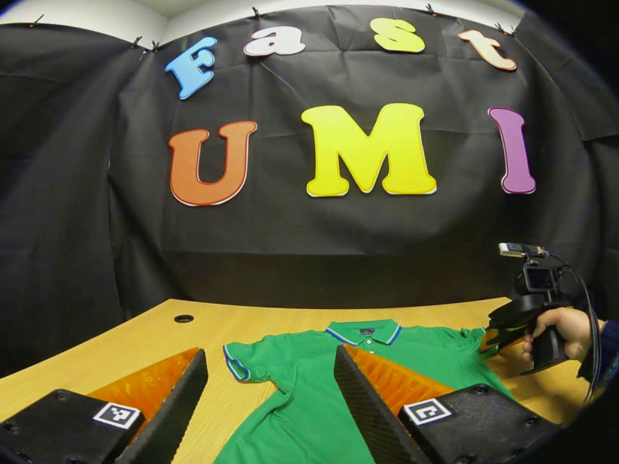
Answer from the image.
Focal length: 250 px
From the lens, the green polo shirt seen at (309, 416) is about 22.6cm away.
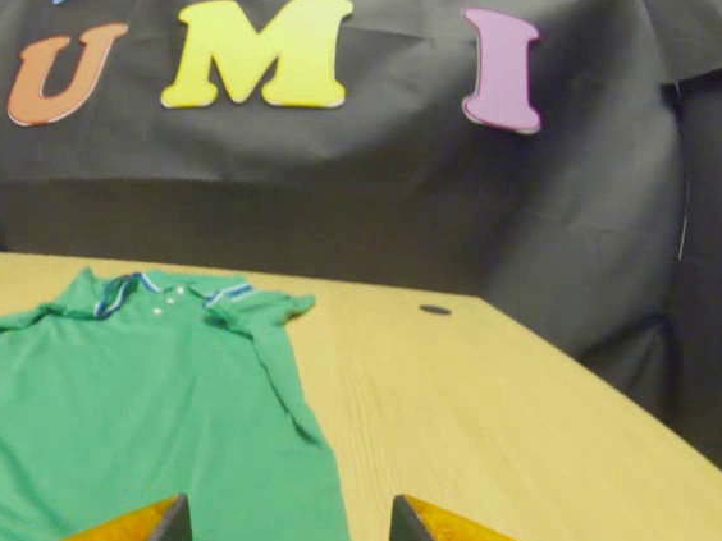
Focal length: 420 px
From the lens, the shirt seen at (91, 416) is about 22.5cm away.
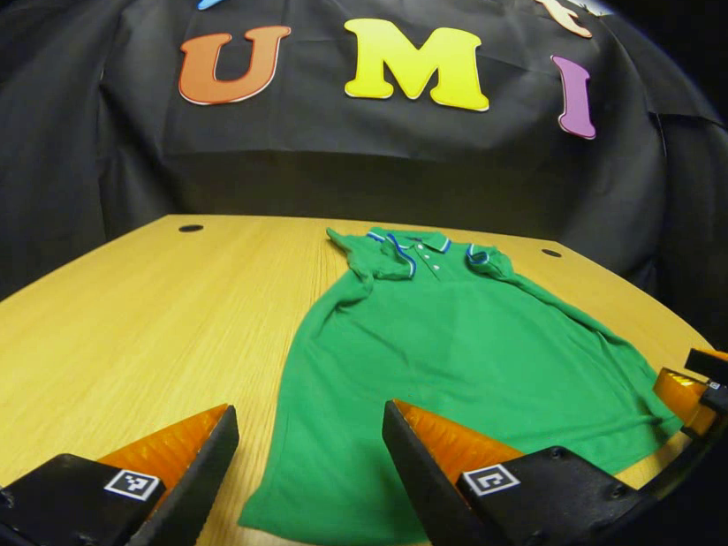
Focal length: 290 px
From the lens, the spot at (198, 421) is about 9.6cm away.
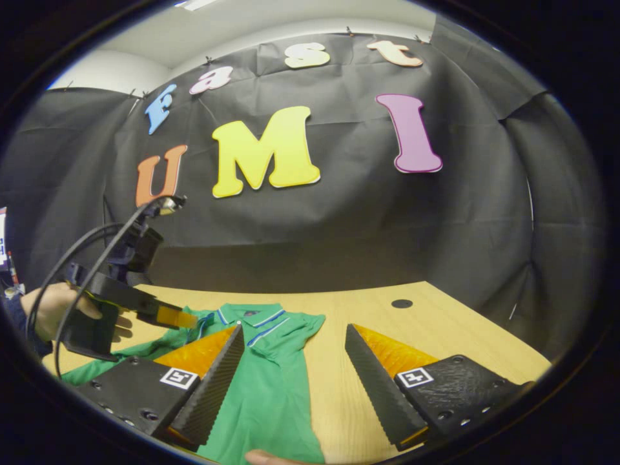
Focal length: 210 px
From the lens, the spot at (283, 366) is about 25.6cm away.
